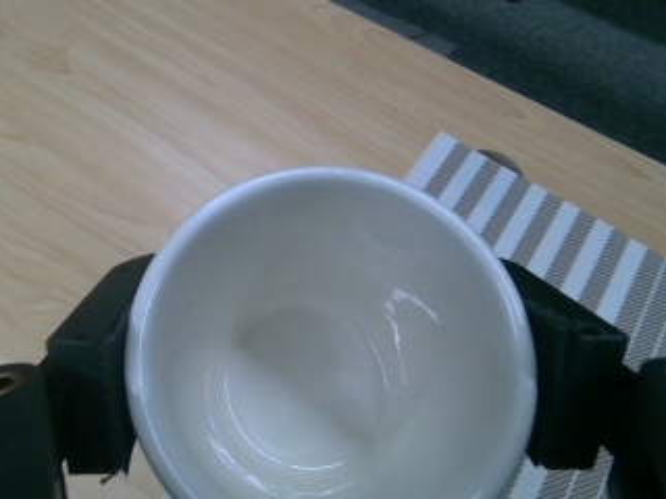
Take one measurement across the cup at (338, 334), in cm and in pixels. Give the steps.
Actual span ≈ 6.4 cm
Edges: (130, 334), (529, 334)
Span in pixels = 529 − 130 = 399 px
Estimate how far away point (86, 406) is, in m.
0.07
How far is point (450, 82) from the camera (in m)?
0.34
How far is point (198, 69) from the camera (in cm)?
34.1
